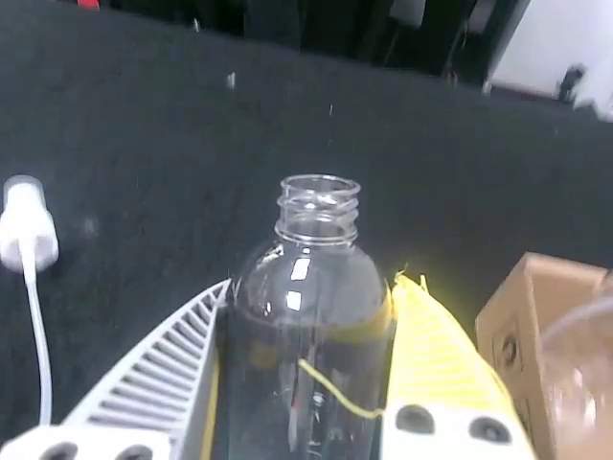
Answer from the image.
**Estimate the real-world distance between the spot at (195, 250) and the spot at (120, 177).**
Approx. 76 mm.

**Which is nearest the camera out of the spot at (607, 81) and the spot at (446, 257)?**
The spot at (446, 257).

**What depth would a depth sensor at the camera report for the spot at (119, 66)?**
Approx. 367 mm.

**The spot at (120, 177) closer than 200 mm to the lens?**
No.

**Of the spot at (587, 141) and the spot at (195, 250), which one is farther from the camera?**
The spot at (587, 141).

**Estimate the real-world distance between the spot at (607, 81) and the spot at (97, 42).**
Approx. 1612 mm.

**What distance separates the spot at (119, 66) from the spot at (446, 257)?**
Approx. 303 mm.

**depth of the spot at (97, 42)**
Approx. 393 mm.

